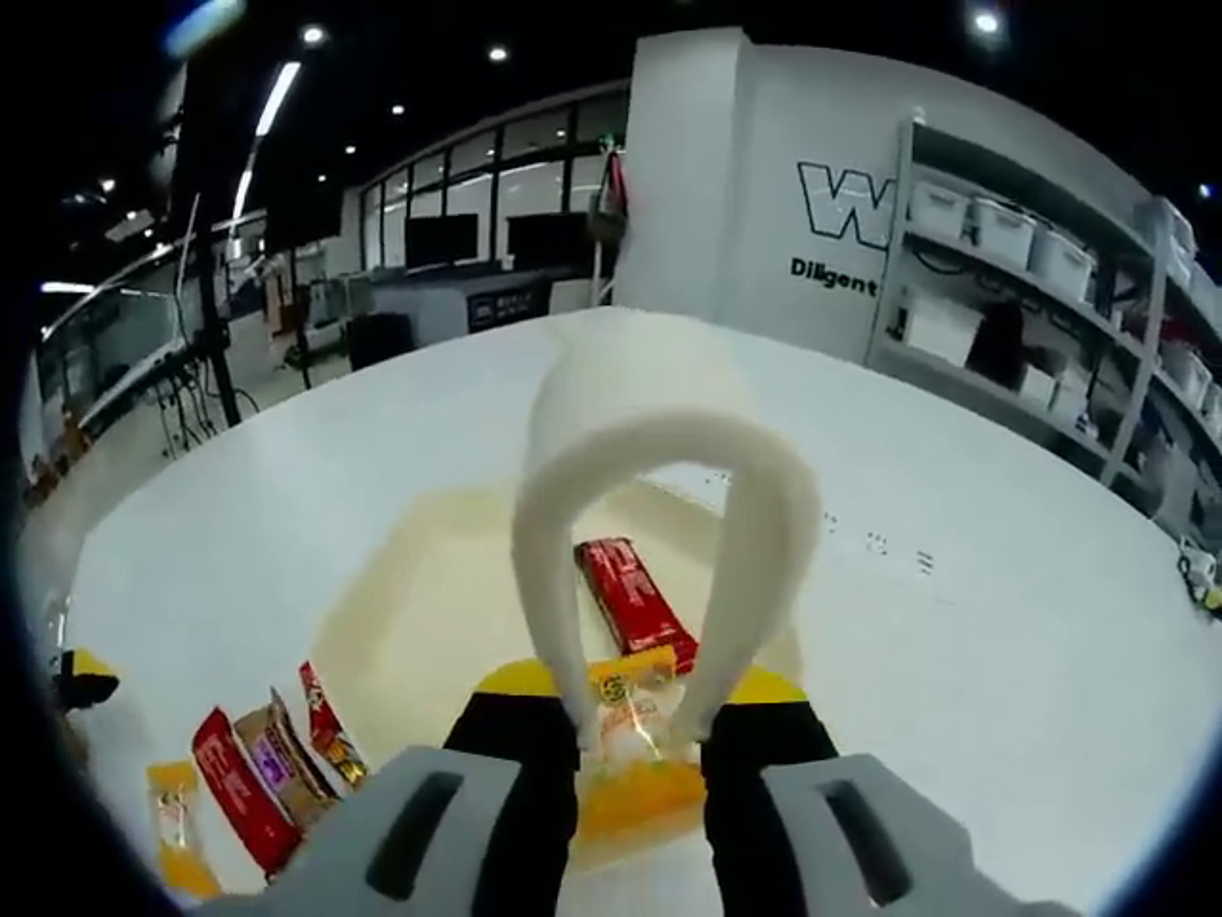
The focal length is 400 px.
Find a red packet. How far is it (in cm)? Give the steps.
Location: (638, 595)
Opposite edges: (607, 625), (660, 591)
Span in pixels = sqrt((660 - 607)^2 + (625 - 591)^2) = 63 px
Actual span: about 3.0 cm
Depth = focal length * actual span / span in pixels = 400 * 3.0 / 63 = 19.0 cm
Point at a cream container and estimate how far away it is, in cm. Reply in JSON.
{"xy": [411, 612], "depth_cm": 17.0}
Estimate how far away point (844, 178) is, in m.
1.614
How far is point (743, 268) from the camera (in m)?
2.185
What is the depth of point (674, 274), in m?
2.172
